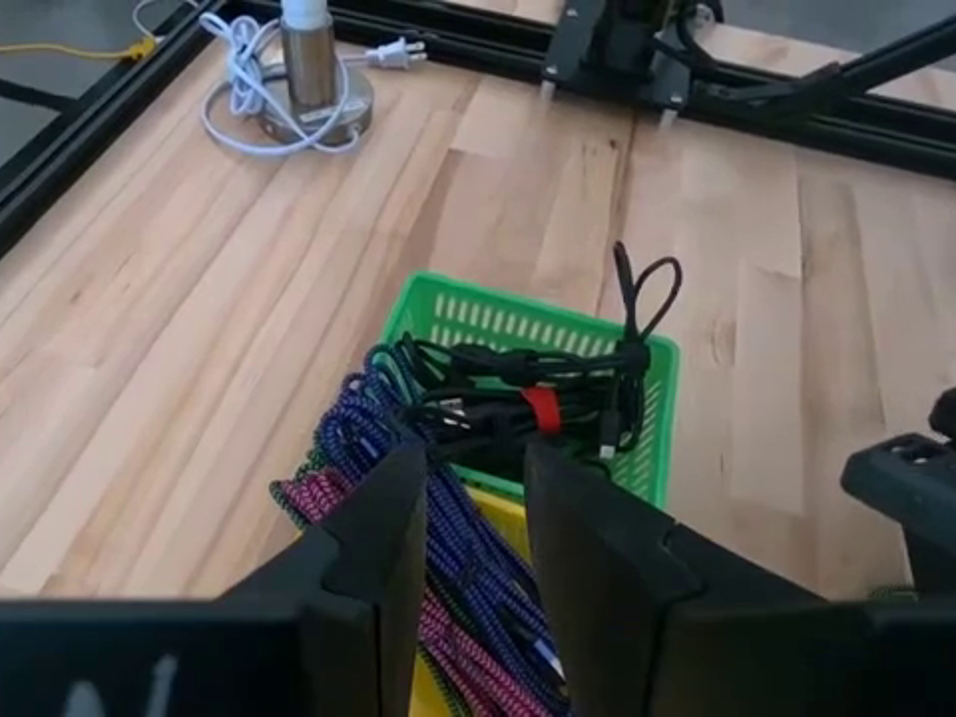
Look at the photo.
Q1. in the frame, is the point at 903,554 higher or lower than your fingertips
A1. The point at 903,554 is lower in the frame.

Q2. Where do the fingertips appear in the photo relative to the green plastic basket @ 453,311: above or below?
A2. The fingertips appear below the green plastic basket @ 453,311 in the photo.

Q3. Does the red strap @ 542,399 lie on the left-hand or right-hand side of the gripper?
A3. right

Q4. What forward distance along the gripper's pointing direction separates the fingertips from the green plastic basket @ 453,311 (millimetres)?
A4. Looks like 263 millimetres.

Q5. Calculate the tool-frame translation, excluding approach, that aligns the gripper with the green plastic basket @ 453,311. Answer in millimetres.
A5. It's 7 millimetres right and 43 millimetres down in the gripper's frame.

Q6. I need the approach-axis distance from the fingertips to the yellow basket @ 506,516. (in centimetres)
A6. That'd be 15.1 centimetres.

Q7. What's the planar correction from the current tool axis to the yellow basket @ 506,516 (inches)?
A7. The in-plane displacement from the gripper axis to the yellow basket @ 506,516 amounts to 1.1 inches right and 4.2 inches down.

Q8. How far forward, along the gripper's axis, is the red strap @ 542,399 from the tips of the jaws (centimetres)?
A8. I'd say 21.3 centimetres.

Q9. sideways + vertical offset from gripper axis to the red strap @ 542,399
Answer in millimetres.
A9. The sideways and vertical offset from the gripper's axis to the red strap @ 542,399 is 52 millimetres right and 76 millimetres down.

